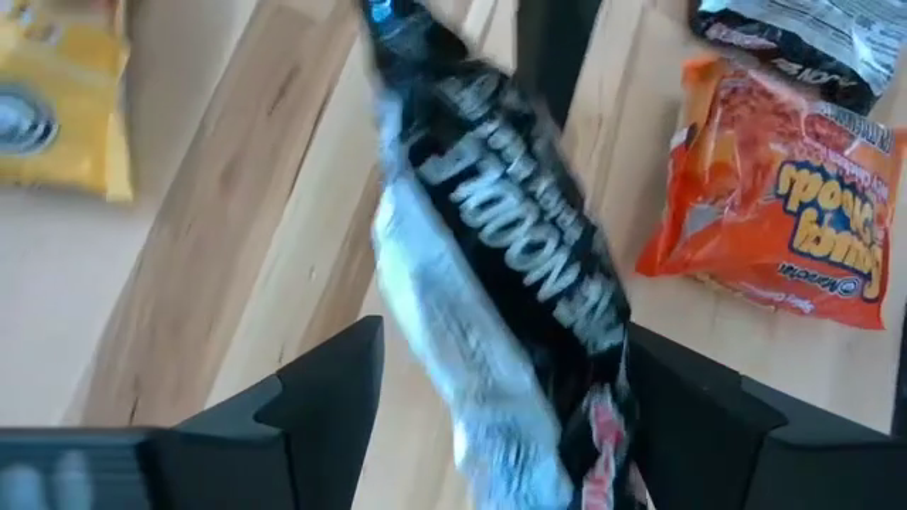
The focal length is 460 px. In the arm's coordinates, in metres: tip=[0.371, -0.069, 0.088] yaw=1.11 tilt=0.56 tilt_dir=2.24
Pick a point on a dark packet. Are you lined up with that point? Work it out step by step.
Dark packet: pixel (505, 296)
Spot straight below the gripper: (499, 338)
Gap right in the picture ≈ -0.010 m
Gap up in the picture ≈ 0.007 m
Picture right, in the arm's axes = (cos(yaw), sin(yaw)) = (cos(1.11), sin(1.11)) = (0.445, 0.896)
Picture up, in the arm's axes = (-sin(yaw), cos(yaw)) = (-0.896, 0.445)
Move = gap right * picture right + gap up * picture up = -0.010 * (0.445, 0.896) + 0.007 * (-0.896, 0.445) = (-0.011, -0.006) m
Goal = tip + move = (0.371, -0.069) + (-0.011, -0.006) = (0.360, -0.075) m
Distance to move = sqrt((-0.011)^2 + (-0.006)^2) = 0.013 m
Lined up (within 0.02 m)? 0.013 < 0.02, so yes
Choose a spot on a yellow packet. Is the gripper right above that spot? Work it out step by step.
Yellow packet: pixel (64, 51)
Spot straight below the gripper: (499, 338)
Gap right in the picture ≈ -0.133 m
Gap up in the picture ≈ 0.098 m
Picture right, in the arm's axes = (cos(yaw), sin(yaw)) = (cos(1.11), sin(1.11)) = (0.445, 0.896)
Picture up, in the arm's axes = (-sin(yaw), cos(yaw)) = (-0.896, 0.445)
Move = gap right * picture right + gap up * picture up = -0.133 * (0.445, 0.896) + 0.098 * (-0.896, 0.445) = (-0.147, -0.076) m
Goal = tip + move = (0.371, -0.069) + (-0.147, -0.076) = (0.224, -0.145) m
Distance to move = sqrt((-0.147)^2 + (-0.076)^2) = 0.165 m
Lined up (within 0.02 m)? 0.165 >= 0.02, so no
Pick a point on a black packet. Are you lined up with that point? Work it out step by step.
Black packet: pixel (508, 221)
Spot straight below the gripper: (499, 338)
Gap right in the picture ≈ -0.010 m
Gap up in the picture ≈ 0.020 m
Picture right, in the arm's axes = (cos(yaw), sin(yaw)) = (cos(1.11), sin(1.11)) = (0.445, 0.896)
Picture up, in the arm's axes = (-sin(yaw), cos(yaw)) = (-0.896, 0.445)
Move = gap right * picture right + gap up * picture up = -0.010 * (0.445, 0.896) + 0.020 * (-0.896, 0.445) = (-0.022, 0.000) m
Goal = tip + move = (0.371, -0.069) + (-0.022, 0.000) = (0.349, -0.069) m
Distance to move = sqrt((-0.022)^2 + 0.000^2) = 0.022 m
Lined up (within 0.02 m)? 0.022 >= 0.02, so no
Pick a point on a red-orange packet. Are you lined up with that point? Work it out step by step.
Red-orange packet: pixel (785, 170)
Spot straight below the gripper: (499, 338)
Gap right in the picture ≈ 0.163 m
Gap up in the picture ≈ 0.076 m
Picture right, in the arm's axes = (cos(yaw), sin(yaw)) = (cos(1.11), sin(1.11)) = (0.445, 0.896)
Picture up, in the arm's axes = (-sin(yaw), cos(yaw)) = (-0.896, 0.445)
Move = gap right * picture right + gap up * picture up = 0.163 * (0.445, 0.896) + 0.076 * (-0.896, 0.445) = (0.004, 0.180) m
Goal = tip + move = (0.371, -0.069) + (0.004, 0.180) = (0.375, 0.111) m
Distance to move = sqrt(0.004^2 + 0.180^2) = 0.180 m
Lined up (within 0.02 m)? 0.180 >= 0.02, so no
